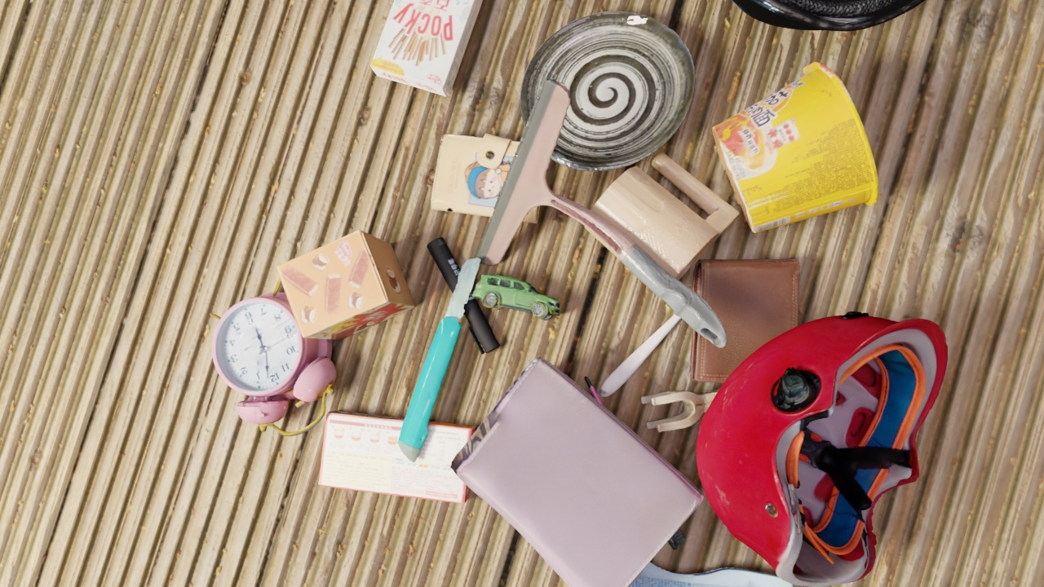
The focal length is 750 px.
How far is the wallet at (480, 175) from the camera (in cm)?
78.6
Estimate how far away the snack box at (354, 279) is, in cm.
76.1
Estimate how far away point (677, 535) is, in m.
0.737
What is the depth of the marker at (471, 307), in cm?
78.1
